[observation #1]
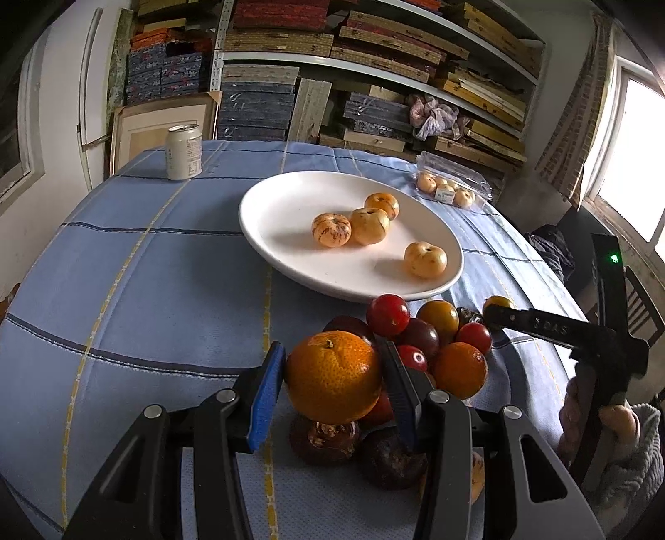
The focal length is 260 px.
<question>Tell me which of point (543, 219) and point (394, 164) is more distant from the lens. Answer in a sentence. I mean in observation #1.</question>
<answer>Of point (543, 219) and point (394, 164), the more distant from the viewpoint is point (543, 219).</answer>
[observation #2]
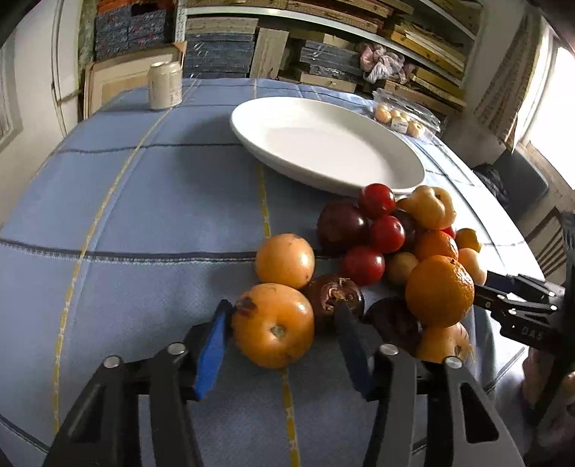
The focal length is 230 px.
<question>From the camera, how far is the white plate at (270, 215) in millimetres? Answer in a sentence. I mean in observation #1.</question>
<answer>Measured from the camera, the white plate at (270, 215) is 279 mm away.</answer>
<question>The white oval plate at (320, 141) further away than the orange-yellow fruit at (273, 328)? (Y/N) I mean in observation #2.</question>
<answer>Y</answer>
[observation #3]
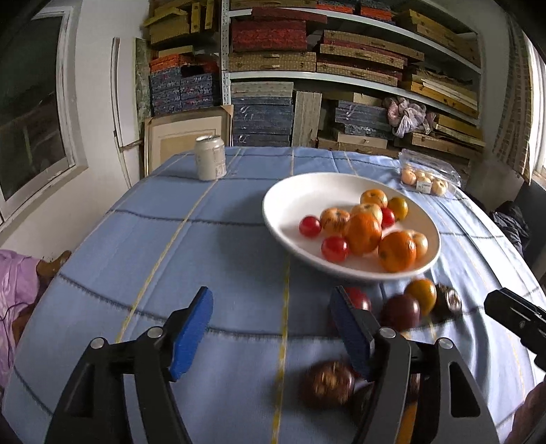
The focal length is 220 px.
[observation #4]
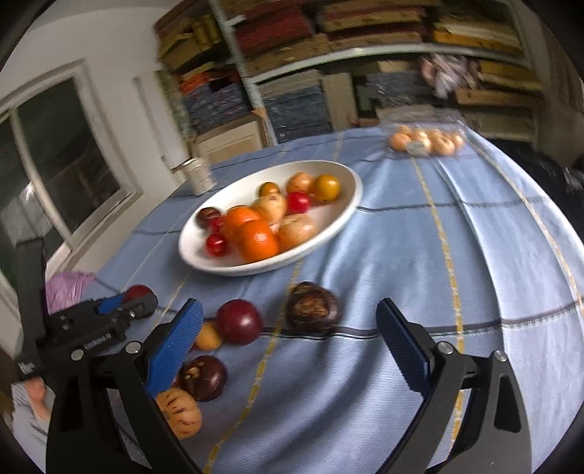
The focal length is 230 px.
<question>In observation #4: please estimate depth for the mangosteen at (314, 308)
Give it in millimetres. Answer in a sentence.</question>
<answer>The mangosteen at (314, 308) has a depth from the camera of 165 mm.</answer>
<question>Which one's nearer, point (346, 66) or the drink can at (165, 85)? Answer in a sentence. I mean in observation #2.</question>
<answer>For point (346, 66) versus the drink can at (165, 85), closer to the camera is the drink can at (165, 85).</answer>
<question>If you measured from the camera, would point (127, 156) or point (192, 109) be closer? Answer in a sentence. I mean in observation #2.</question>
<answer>Measured from the camera, the closer of point (127, 156) and point (192, 109) is point (127, 156).</answer>
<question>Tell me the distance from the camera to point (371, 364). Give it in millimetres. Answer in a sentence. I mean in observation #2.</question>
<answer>The distance from the camera to point (371, 364) is 67 mm.</answer>
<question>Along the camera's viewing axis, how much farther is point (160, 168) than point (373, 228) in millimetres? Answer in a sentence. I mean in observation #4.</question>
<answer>From the viewpoint, point (160, 168) is farther than point (373, 228) by approximately 1108 mm.</answer>
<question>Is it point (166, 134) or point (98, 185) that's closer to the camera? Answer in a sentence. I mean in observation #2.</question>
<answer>When point (166, 134) and point (98, 185) are compared by distance to the camera, the closer is point (98, 185).</answer>
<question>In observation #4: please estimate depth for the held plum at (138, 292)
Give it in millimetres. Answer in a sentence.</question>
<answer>The estimated depth of the held plum at (138, 292) from the camera is 194 mm.</answer>
